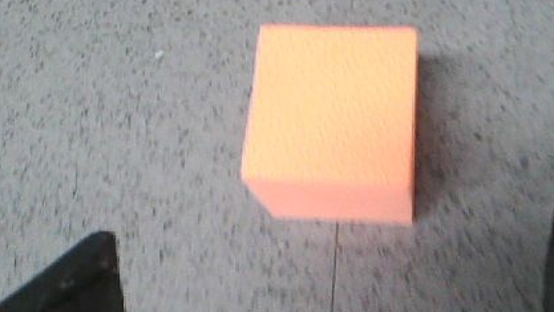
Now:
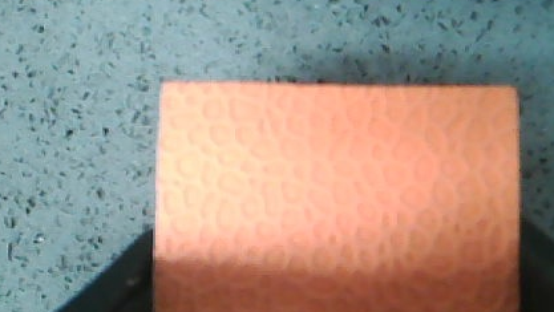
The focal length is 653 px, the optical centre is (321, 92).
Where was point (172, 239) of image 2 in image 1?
moved
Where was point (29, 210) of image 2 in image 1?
out of view
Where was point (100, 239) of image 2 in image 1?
out of view
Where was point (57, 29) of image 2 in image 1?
out of view
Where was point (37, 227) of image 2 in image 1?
out of view
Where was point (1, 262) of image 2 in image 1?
out of view
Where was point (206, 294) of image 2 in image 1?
out of view
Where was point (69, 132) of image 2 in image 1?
out of view
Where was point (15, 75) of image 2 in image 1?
out of view
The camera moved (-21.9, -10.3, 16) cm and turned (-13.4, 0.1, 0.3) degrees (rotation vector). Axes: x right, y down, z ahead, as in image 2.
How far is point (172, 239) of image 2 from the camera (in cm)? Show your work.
Same point in image 1: it moved, so can't triangulate
Depth by eye ≈ 10.3 cm
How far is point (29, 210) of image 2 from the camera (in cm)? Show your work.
Same point in image 1: out of view, so can't triangulate
Depth by eye ≈ 18.2 cm
